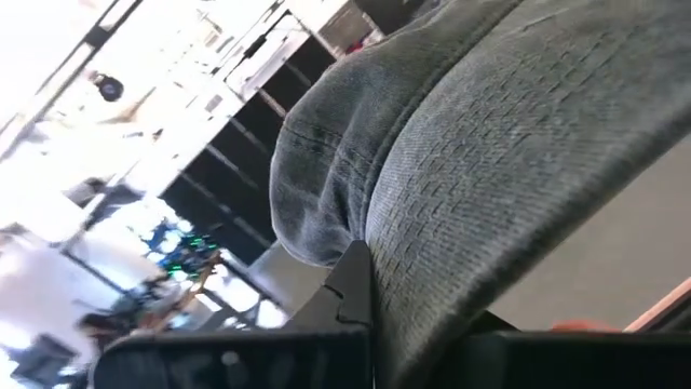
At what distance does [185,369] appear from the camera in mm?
36

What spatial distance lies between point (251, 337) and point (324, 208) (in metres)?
0.099

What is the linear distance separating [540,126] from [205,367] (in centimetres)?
6.7

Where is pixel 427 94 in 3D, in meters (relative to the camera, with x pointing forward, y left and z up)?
(0.097, -0.022, 0.029)

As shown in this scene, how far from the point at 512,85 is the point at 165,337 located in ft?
0.251

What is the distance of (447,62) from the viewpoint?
9.7 cm

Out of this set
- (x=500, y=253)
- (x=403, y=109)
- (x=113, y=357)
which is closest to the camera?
(x=113, y=357)

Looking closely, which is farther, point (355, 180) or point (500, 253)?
point (355, 180)

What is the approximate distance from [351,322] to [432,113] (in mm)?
55

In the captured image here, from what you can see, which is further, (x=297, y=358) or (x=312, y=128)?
(x=312, y=128)

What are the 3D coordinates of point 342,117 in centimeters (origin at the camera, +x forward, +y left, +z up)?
(12.5, 0.2, 2.9)

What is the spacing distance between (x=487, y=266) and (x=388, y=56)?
0.263 feet

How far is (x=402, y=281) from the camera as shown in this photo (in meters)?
0.076

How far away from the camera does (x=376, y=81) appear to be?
0.115 meters

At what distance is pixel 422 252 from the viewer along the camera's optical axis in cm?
7.4

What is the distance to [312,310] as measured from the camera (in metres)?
0.065

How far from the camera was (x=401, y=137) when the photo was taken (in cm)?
9.8

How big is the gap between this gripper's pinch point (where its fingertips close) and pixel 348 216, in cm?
2.1

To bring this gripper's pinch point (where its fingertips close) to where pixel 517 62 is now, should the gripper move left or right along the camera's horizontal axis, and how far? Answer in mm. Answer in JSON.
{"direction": "right", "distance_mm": 27}

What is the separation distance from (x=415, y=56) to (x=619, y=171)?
0.228ft

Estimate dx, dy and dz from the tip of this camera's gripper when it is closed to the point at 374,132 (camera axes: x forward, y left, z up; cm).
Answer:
(0.2, 0.2, 4.0)

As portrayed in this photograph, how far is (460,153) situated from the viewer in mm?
76

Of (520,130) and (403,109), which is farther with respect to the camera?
(403,109)

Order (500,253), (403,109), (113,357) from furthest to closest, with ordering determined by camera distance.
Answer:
(403,109)
(500,253)
(113,357)

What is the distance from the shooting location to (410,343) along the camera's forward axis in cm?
6.5

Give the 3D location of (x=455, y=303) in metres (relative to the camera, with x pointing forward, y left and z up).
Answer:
(0.062, -0.019, -0.019)
